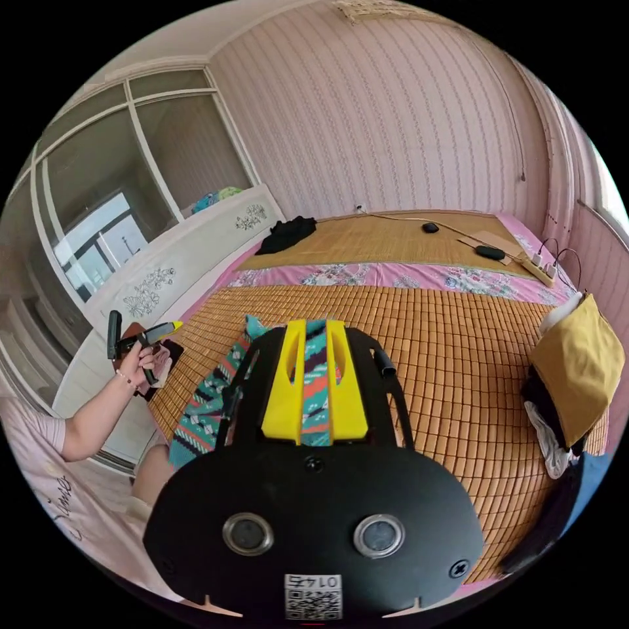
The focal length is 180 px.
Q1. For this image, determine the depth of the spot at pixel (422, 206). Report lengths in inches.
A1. 49.7

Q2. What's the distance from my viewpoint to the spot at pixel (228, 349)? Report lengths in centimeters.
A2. 71.4

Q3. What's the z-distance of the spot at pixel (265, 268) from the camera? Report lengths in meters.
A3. 1.208

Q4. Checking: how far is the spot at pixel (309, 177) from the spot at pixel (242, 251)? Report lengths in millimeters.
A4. 970

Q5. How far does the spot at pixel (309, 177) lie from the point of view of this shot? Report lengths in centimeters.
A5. 145.6

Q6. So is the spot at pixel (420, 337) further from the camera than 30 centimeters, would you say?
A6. Yes

